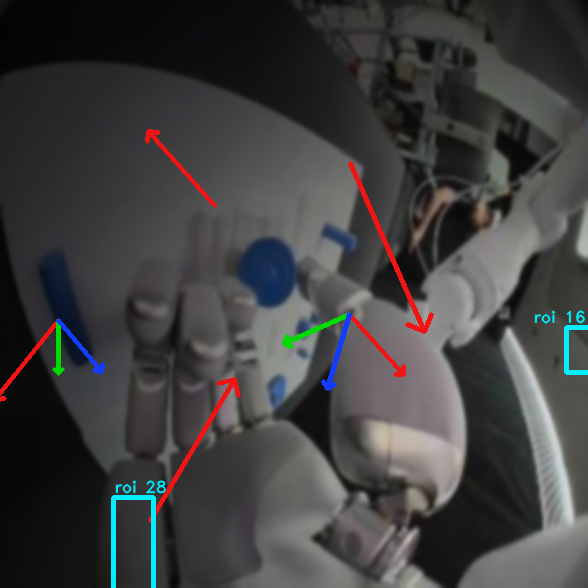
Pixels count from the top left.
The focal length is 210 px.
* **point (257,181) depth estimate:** 15.1 centimetres
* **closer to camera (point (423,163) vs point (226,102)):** point (226,102)
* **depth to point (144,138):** 7.8 centimetres
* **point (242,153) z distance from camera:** 13.1 centimetres
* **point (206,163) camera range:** 11.3 centimetres
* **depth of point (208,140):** 10.7 centimetres
